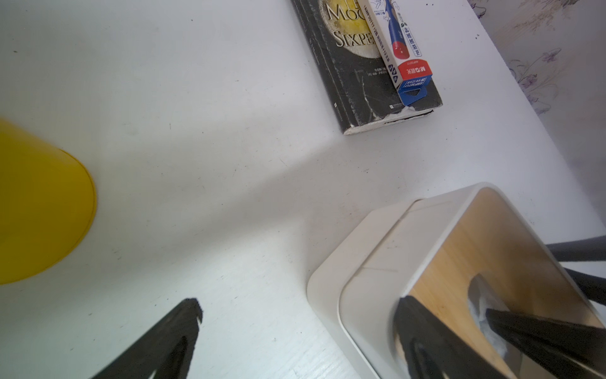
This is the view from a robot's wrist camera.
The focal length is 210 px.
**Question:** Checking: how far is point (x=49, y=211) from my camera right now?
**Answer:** 119 mm.

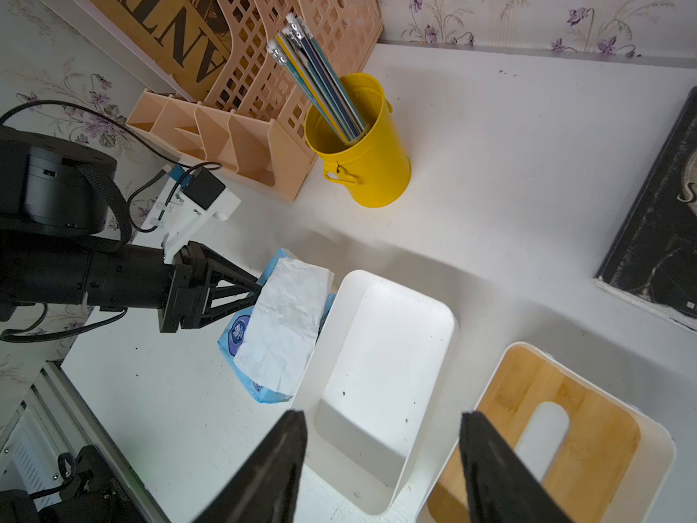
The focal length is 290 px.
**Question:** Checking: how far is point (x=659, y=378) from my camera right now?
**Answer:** 229 mm.

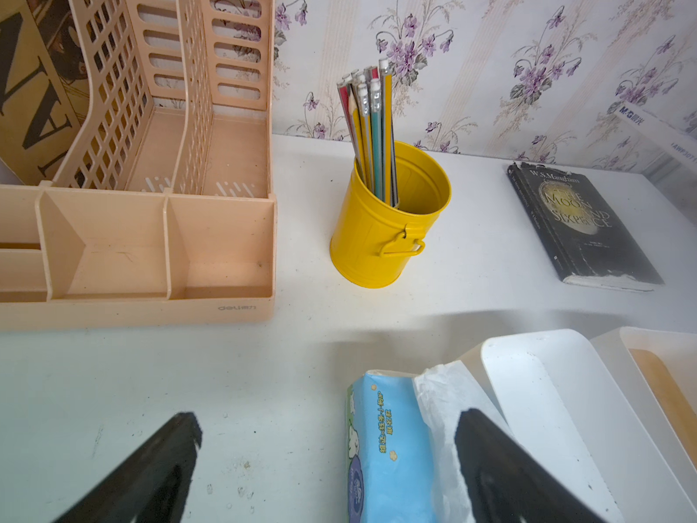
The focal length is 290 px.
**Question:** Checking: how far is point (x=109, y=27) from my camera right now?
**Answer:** 272 mm.

